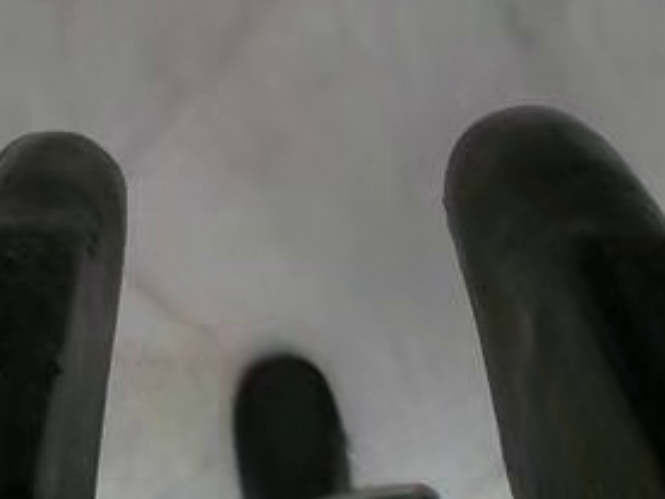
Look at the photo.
Q: Quick one: depth of point (238, 171)?
A: 657 mm, roughly.
Q: What's the length of the vector from point (327, 375) to point (301, 313)?
A: Looks like 44 mm.
Q: Tell me the distance from the viewpoint to point (363, 370).
A: 661 mm from the camera.
Q: the depth at point (327, 375)?
A: I'd estimate 660 mm.
Q: Report the point-to-point distance between point (238, 171) and point (363, 370).
A: About 155 mm.
Q: i need the depth for point (301, 313)
A: Its depth is about 659 mm.
